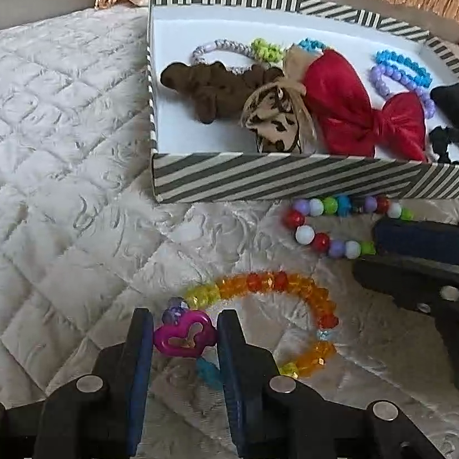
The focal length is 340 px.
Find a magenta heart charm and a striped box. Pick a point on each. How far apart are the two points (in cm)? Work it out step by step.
Magenta heart charm: at (170, 339), depth ≈ 12.3 cm
Striped box: at (191, 176), depth ≈ 15.7 cm
Gap across the image ≈ 6.7 cm
Depth gap = 15.7 − 12.3 = 3.4 cm
Straight-line distance = √(gap across the image² + depth gap²) = √(6.7² + 3.4²) = 7.5 cm
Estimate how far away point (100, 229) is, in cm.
16.9
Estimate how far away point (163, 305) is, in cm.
14.9
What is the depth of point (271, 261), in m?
0.161
